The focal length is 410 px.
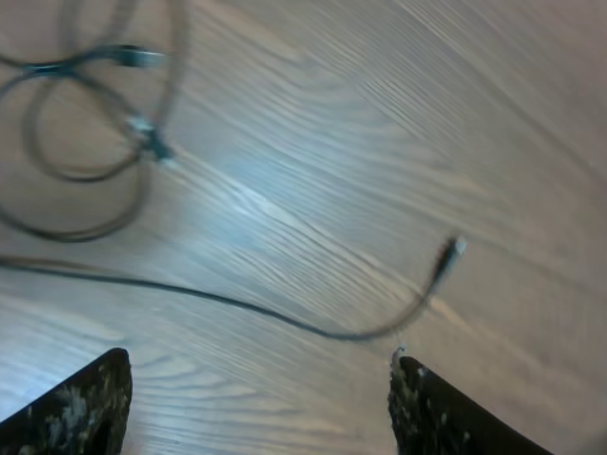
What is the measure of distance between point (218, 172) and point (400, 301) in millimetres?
222

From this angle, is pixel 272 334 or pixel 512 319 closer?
pixel 272 334

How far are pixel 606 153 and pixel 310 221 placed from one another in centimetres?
35.7

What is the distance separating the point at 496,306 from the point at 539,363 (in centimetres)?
10.3

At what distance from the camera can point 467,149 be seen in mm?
424

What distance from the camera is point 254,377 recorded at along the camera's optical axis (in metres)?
0.38

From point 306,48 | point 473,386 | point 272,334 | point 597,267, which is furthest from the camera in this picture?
point 597,267

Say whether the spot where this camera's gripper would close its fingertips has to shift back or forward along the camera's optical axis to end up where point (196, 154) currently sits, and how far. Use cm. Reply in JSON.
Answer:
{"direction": "forward", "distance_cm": 24.0}

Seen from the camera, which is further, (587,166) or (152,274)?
(587,166)

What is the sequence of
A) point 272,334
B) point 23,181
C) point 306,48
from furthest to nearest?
point 272,334 > point 306,48 > point 23,181

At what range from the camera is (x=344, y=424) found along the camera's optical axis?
1.386ft

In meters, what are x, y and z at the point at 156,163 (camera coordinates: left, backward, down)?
(0.120, -0.325, -0.052)

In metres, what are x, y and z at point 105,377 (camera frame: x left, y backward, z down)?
(0.039, -0.076, 0.029)

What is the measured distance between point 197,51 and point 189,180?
0.10 m

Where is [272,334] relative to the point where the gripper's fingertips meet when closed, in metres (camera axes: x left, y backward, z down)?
(0.020, -0.286, 0.066)

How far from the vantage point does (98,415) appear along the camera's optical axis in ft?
0.24

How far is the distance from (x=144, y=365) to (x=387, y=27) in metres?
0.37

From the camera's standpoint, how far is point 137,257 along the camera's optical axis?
12.98 inches

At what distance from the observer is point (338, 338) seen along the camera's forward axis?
1.328 ft

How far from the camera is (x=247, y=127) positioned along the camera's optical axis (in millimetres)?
346

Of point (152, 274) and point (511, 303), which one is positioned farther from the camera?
point (511, 303)

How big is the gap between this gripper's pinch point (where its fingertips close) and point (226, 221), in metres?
0.27

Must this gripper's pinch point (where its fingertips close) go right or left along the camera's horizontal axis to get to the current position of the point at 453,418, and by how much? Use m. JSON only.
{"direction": "right", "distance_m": 0.034}

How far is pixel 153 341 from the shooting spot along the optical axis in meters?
0.34

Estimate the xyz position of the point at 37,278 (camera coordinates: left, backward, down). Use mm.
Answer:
(211, -306, 41)

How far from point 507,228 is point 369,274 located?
0.544 feet

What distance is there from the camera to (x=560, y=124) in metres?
0.46
